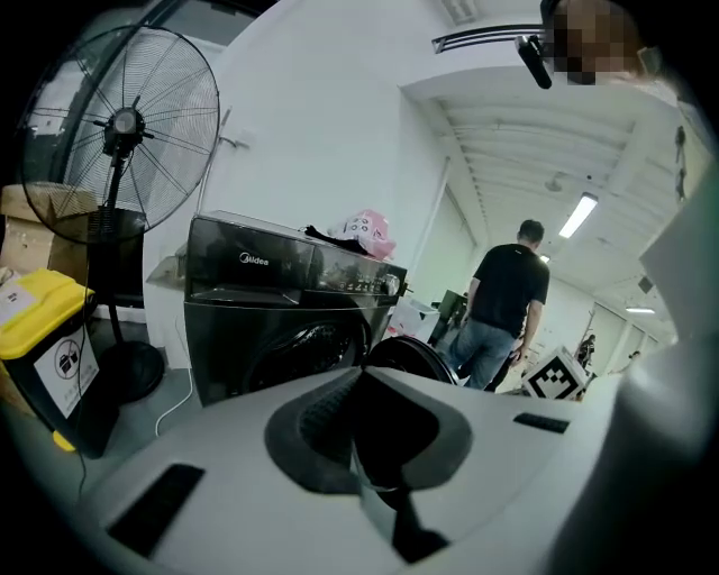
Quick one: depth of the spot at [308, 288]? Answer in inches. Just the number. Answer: 13.0
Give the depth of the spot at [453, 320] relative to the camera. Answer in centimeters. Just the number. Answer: 256.3
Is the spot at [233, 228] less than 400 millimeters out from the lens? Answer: Yes.
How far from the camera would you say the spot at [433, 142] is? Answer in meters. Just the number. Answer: 1.488
